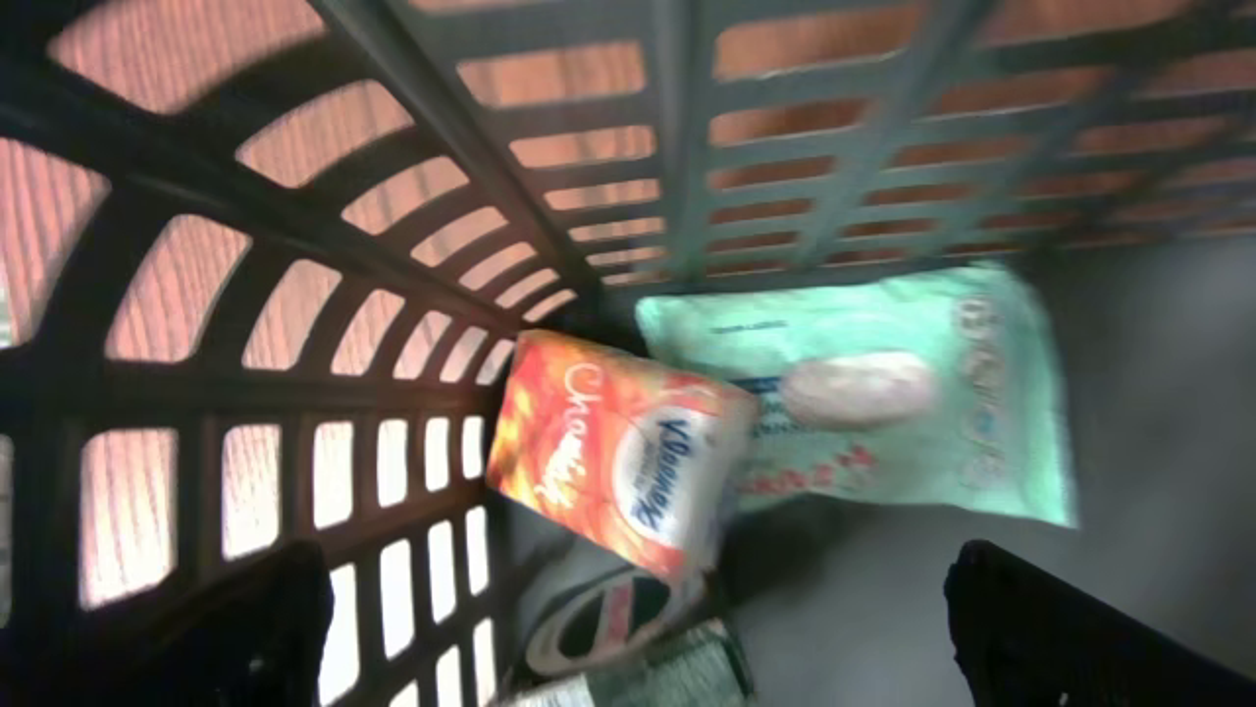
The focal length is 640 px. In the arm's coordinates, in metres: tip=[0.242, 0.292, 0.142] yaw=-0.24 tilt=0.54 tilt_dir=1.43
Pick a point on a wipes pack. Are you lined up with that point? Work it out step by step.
Wipes pack: pixel (899, 374)
Spot straight below the gripper: (644, 505)
Gap right in the image ≈ 0.075 m
Gap up in the image ≈ 0.036 m
Image right, in the arm's axes = (cos(yaw), sin(yaw)) = (cos(-0.24), sin(-0.24)) = (0.971, -0.238)
Image up, in the arm's axes = (-sin(yaw), cos(yaw)) = (0.238, 0.971)
Move = gap right · image right + gap up · image up = 0.075 · (0.971, -0.238) + 0.036 · (0.238, 0.971) = (0.081, 0.017) m
New position = tip + move = (0.242, 0.292) + (0.081, 0.017) = (0.323, 0.309) m
Distance to move = √(0.081² + 0.017²) = 0.083 m
Lined up (within 0.02 m)? 0.083 ≥ 0.02, so no
